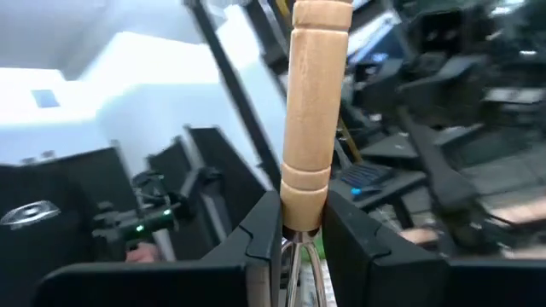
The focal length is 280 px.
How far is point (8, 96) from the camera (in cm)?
262.9
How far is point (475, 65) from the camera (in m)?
0.24
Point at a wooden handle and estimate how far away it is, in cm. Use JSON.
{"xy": [321, 20], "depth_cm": 7.1}
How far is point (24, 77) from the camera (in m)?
2.79
